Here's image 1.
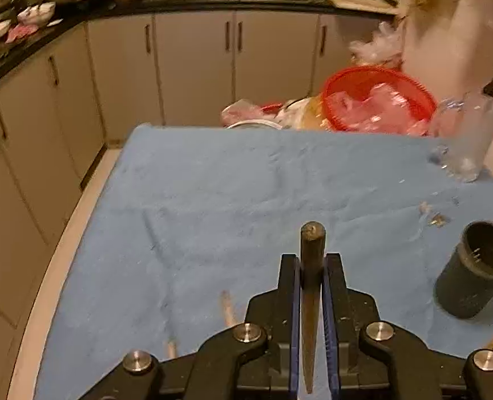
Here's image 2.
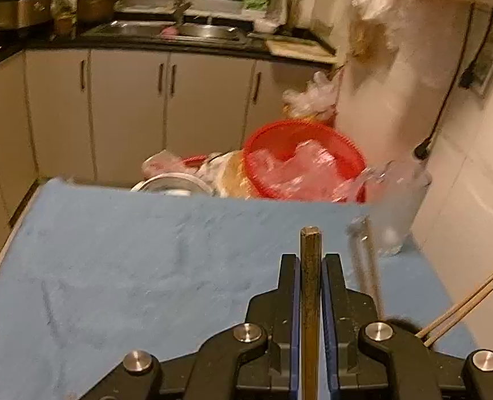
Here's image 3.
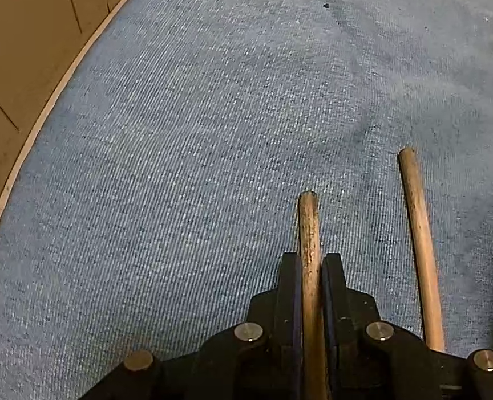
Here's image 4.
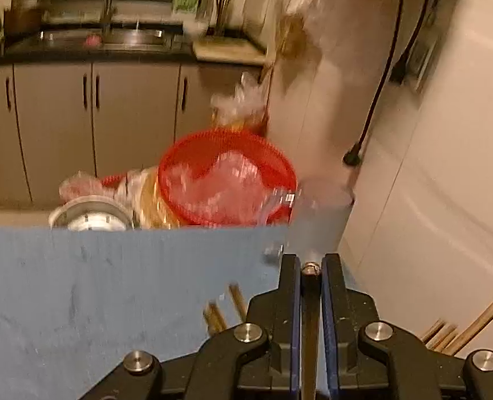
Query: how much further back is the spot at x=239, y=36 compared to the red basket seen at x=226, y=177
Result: 84.7 centimeters
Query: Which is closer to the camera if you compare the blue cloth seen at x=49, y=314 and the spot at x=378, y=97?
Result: the blue cloth seen at x=49, y=314
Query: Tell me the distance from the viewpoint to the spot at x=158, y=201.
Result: 79.0 centimeters
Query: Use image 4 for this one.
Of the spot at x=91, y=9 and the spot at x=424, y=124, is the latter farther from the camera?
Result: no
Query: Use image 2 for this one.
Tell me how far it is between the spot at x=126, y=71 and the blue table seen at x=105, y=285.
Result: 116.6 centimeters
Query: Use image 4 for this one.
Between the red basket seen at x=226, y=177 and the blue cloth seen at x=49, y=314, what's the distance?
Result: 48.8 centimeters
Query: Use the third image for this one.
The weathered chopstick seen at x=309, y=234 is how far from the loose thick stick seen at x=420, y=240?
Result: 4.8 centimeters
